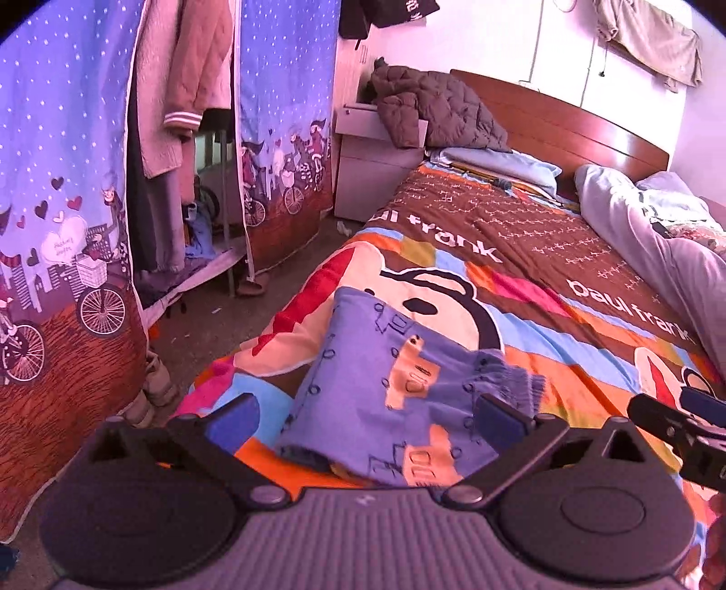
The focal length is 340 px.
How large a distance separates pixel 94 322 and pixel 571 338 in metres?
0.815

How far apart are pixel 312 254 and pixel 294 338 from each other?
1.125m

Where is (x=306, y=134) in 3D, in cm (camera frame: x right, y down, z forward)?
(-19.8, -59.7, 99.0)

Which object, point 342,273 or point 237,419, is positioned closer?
point 237,419

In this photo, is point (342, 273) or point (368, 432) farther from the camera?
point (342, 273)

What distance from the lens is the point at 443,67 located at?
1526 mm

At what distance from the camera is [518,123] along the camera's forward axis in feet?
4.939

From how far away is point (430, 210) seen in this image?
76.4 centimetres

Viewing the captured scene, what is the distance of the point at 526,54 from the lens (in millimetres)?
1330

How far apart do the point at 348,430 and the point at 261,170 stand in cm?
82.3

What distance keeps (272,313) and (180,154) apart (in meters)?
0.591

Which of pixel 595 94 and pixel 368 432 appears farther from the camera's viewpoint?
pixel 595 94

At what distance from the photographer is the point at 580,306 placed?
0.561 metres

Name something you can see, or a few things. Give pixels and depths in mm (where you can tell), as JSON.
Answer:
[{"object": "grey duvet", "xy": [658, 236]}, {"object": "nightstand", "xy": [377, 159], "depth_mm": 1464}, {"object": "wooden headboard", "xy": [567, 123], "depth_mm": 1409}, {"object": "fabric wardrobe", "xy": [68, 204]}, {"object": "dark quilted jacket", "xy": [436, 109], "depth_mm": 1256}, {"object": "pillow", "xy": [504, 166], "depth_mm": 1369}]

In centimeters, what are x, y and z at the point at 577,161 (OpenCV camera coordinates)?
(118.8, -86.7, 148.8)

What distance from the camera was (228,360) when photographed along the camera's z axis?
0.316 meters

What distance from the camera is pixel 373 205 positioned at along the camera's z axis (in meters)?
1.606

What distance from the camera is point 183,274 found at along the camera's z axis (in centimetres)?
84.0
